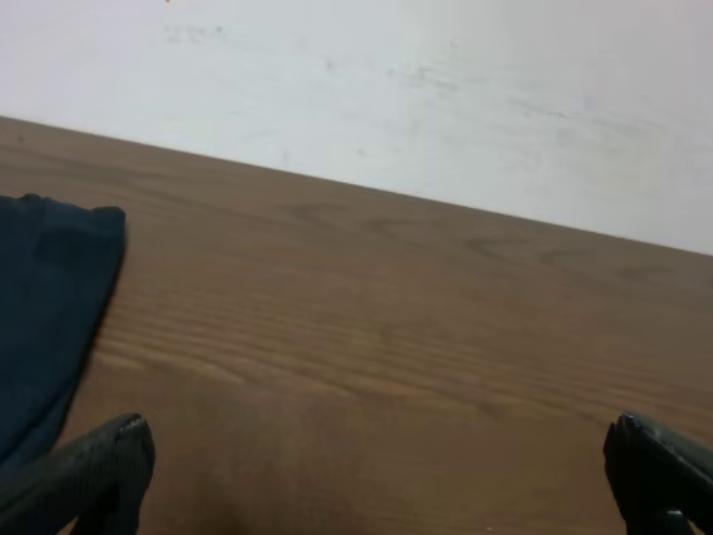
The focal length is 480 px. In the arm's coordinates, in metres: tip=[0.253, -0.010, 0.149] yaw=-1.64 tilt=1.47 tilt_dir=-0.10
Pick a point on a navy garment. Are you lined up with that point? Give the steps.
Navy garment: at (11, 259)
Where the gripper would land, going straight down: below the image
Offset right in the image ≈ -0.232 m
Offset up in the image ≈ 0.227 m
Image right, in the arm's axes = (cos(yaw), sin(yaw)) = (cos(-1.64), sin(-1.64)) = (-0.069, -0.998)
Image up, in the arm's axes = (-sin(yaw), cos(yaw)) = (0.998, -0.069)
Move = offset right × image right + offset up × image up = -0.232 × (-0.069, -0.998) + 0.227 × (0.998, -0.069) = (0.243, 0.216) m
Goal = tip + move = (0.253, -0.010) + (0.243, 0.216) = (0.496, 0.206) m
Length of the move = √(0.243² + 0.216²) = 0.325 m
Lined up (within 0.02 m)? 0.325 ≥ 0.02, so no
